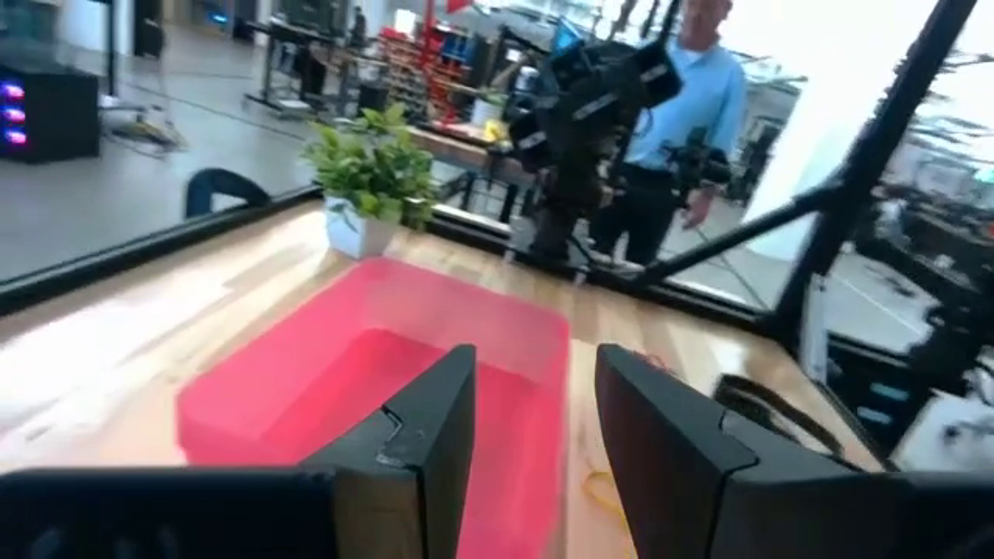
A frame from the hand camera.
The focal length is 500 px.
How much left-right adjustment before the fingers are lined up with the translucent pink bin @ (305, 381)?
The off-center distance of the translucent pink bin @ (305, 381) from the gripper centerline is 15.4 cm to the left.

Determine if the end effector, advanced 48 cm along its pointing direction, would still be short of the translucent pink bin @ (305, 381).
no

